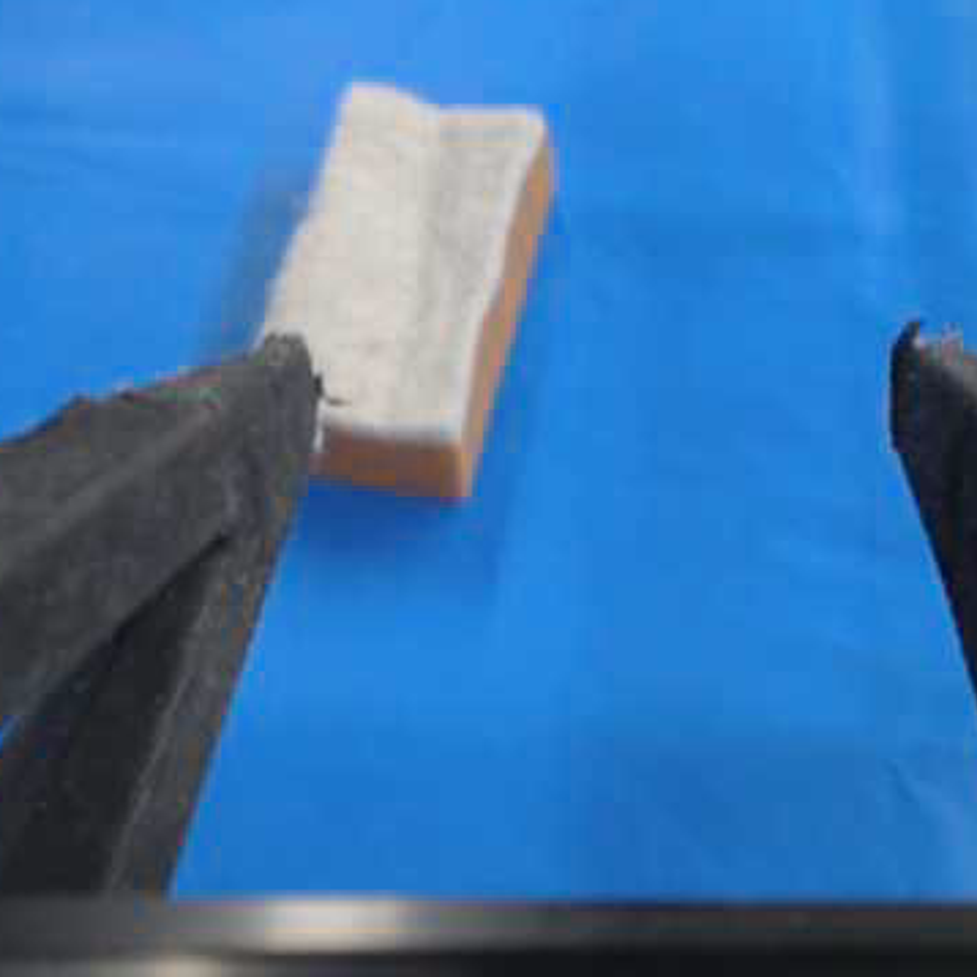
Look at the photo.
> I need the width of the sponge located at (410, 255). (in cm) Round it. Tell me briefly.
Probably around 6 centimeters.
> How far is the sponge located at (410, 255) from me, looking through this camera? (in cm) Round it. Tell me briefly.
43 centimeters.
